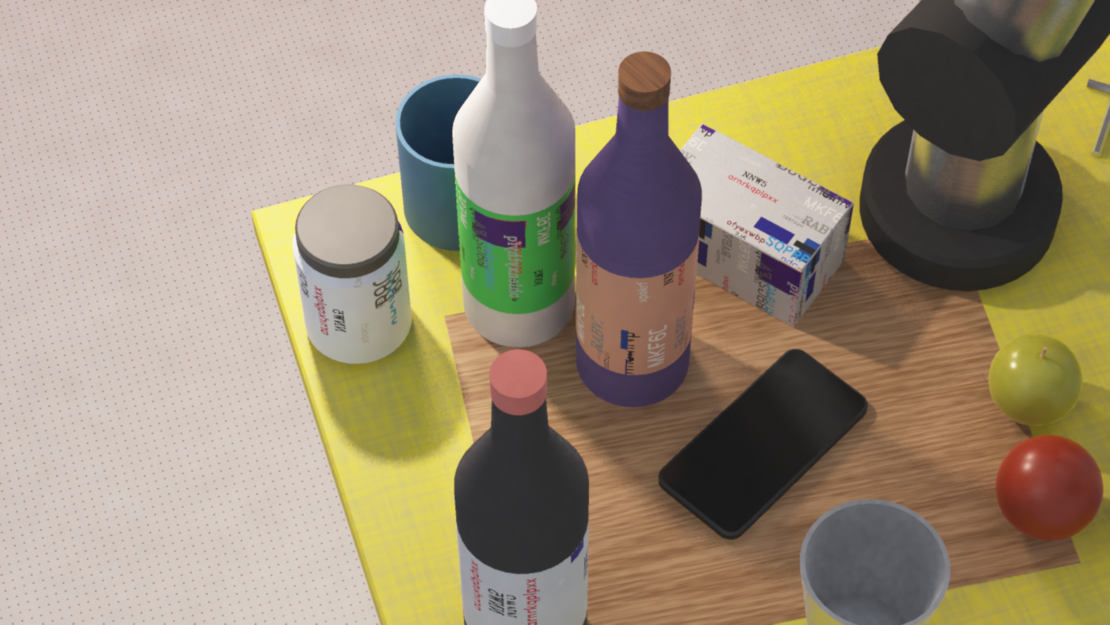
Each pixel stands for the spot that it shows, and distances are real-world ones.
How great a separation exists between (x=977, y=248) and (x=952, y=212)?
31 mm

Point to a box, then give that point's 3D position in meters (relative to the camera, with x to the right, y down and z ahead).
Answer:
(765, 227), at (0.139, -0.056, 1.605)

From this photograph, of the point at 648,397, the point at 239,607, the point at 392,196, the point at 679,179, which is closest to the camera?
the point at 679,179

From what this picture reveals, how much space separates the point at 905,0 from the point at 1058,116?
1.112 metres

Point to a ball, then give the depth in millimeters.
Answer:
[1049, 488], 1500 millimeters

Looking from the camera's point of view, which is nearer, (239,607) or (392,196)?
(392,196)

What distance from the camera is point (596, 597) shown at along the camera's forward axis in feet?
5.013

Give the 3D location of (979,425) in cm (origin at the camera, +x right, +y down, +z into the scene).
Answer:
(27.9, 7.4, 159.7)

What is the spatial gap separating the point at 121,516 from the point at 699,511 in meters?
1.046

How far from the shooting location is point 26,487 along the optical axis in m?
2.471

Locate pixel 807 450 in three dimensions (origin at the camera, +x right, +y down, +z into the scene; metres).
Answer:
(0.164, 0.090, 1.577)

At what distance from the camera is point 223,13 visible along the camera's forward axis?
282.3cm

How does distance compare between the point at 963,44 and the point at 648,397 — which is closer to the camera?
the point at 963,44

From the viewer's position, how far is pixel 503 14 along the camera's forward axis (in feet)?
4.596

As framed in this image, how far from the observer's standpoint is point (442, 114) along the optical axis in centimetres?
167.2

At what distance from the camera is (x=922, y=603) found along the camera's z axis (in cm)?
147.4

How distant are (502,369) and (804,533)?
0.360m

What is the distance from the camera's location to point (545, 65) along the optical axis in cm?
277.7

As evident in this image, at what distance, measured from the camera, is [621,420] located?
1600mm
